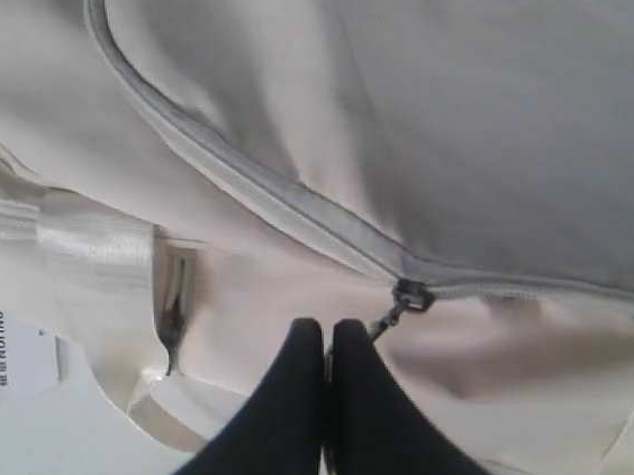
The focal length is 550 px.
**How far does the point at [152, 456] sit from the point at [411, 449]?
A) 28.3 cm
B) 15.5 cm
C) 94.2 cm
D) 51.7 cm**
A) 28.3 cm

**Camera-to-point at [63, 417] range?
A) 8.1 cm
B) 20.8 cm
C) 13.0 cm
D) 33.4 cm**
D) 33.4 cm

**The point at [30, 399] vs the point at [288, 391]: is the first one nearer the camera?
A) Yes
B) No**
B) No

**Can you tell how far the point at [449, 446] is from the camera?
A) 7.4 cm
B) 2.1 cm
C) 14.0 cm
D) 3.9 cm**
A) 7.4 cm

